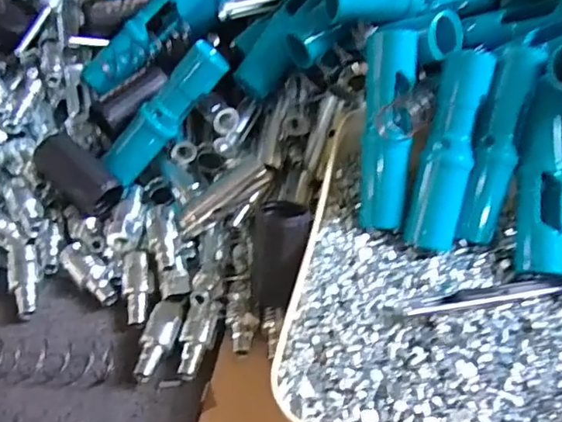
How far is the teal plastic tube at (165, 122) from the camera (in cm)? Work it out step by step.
Edge pixels: (218, 51), (113, 175)
Actual span ~ 12.0 cm
Span in pixels = sqrt((218 - 113)**2 + (175 - 51)**2) = 162 px
Focal length ~ 550 px
Depth = focal length * actual span / span in pixels = 550 * 12.0 / 162 = 40.7 cm
